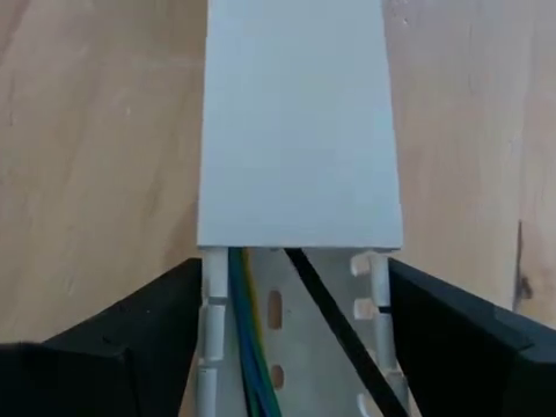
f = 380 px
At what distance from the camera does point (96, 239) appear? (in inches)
roughly 5 in

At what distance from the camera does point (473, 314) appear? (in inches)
roughly 3 in

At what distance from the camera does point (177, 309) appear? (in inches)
roughly 3 in

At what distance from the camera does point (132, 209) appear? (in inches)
roughly 5 in

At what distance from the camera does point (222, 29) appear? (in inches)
roughly 4 in

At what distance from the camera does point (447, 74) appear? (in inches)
roughly 7 in

